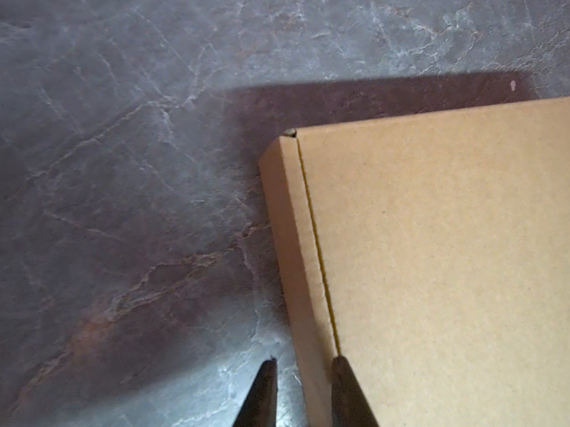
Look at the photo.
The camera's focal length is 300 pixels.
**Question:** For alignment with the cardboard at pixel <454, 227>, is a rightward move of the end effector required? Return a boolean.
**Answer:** true

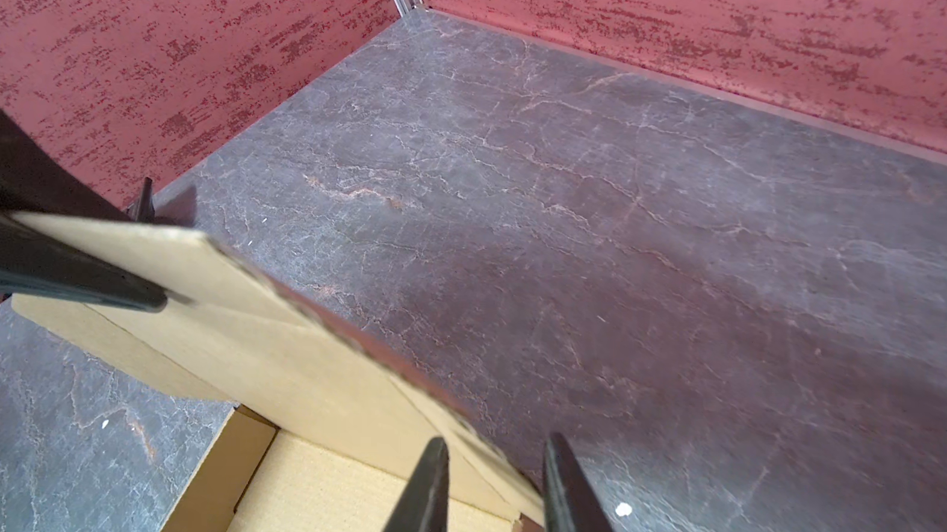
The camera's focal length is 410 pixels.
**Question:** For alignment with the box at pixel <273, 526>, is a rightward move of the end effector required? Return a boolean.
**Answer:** false

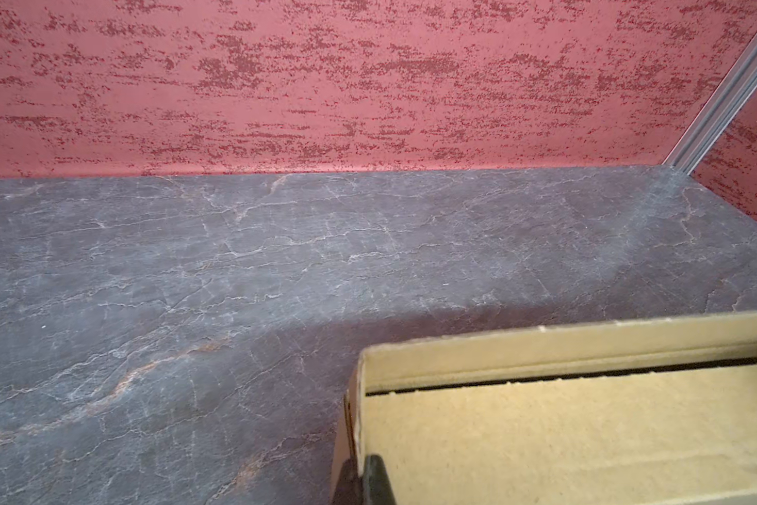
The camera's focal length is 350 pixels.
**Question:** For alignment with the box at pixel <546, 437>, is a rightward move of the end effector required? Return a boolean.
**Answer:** true

